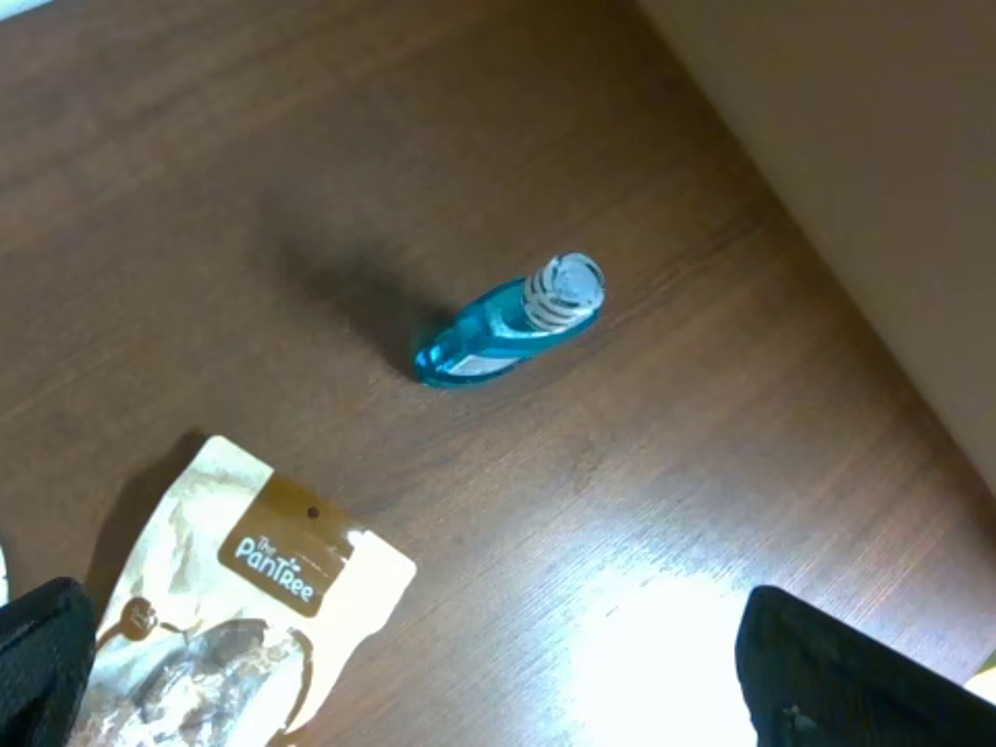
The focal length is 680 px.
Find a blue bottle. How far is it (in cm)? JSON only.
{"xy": [536, 310], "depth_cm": 32.9}
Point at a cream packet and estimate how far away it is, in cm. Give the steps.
Position in the image: (260, 584)
Opposite edges: (123, 575), (322, 702)
Apparent span = sqrt((322 - 123)**2 + (702 - 575)**2) = 236 px
Actual span ~ 13.8 cm
Distance from the camera = focal length * actual span / apparent span = 680 * 13.8 / 236 = 39.8 cm
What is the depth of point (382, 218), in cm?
49.1
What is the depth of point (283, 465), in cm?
43.8
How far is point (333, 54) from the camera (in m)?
0.51
